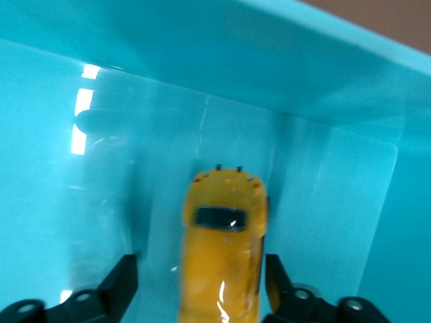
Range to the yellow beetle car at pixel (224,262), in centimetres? That's 12.6 cm.
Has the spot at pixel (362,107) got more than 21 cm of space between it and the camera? No
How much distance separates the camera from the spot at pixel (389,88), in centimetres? That's 8.5 cm.
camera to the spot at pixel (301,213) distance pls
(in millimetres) The camera is 177 mm from the spot at pixel (301,213).
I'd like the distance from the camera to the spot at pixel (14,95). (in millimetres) I'd say 125 mm.
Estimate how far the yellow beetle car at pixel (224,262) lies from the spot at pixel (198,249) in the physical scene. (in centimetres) About 1.4 cm, straight-line.
